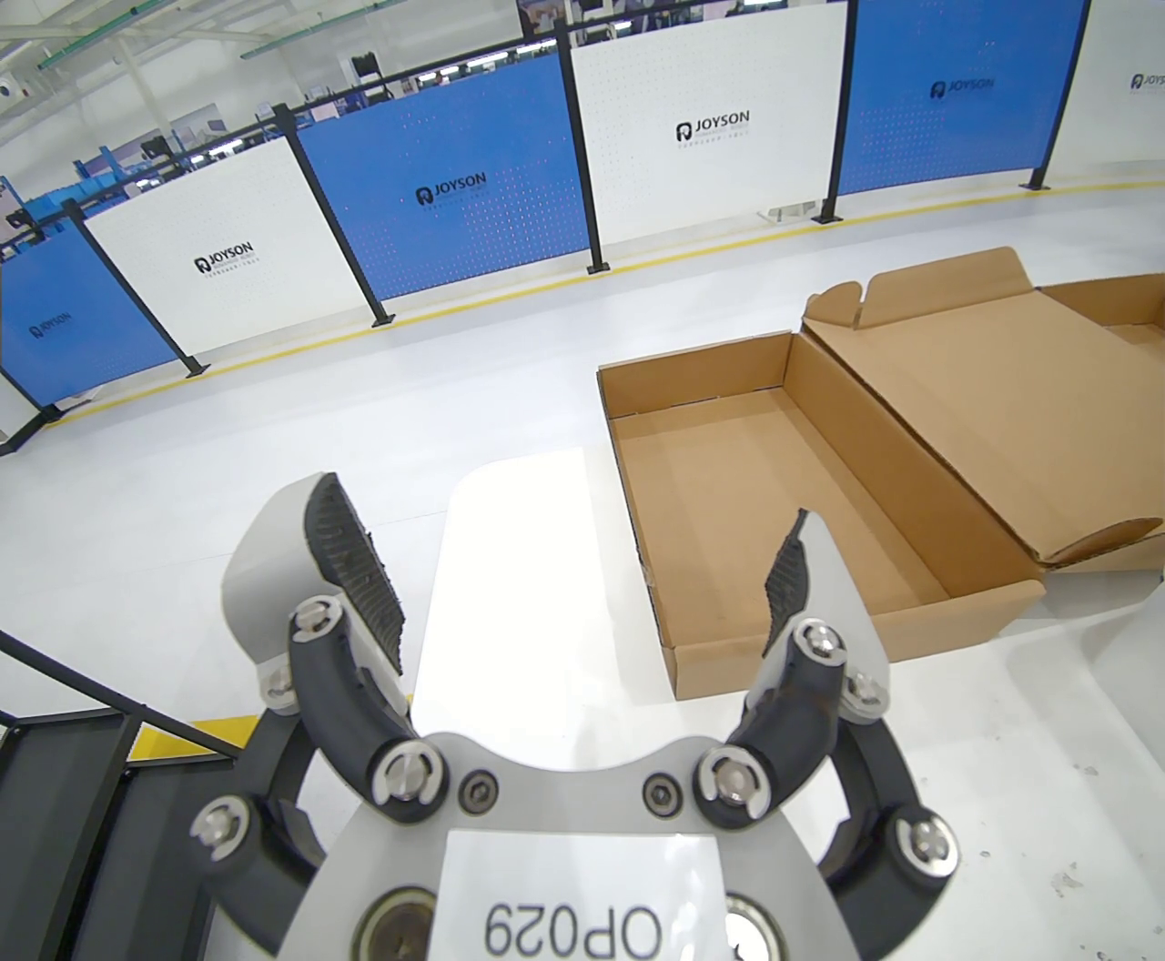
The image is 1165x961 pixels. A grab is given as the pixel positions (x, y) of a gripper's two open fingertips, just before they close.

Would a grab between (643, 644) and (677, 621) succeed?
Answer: Yes

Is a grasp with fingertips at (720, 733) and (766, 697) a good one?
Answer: No

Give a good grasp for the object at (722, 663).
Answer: [[634, 625], [674, 602]]

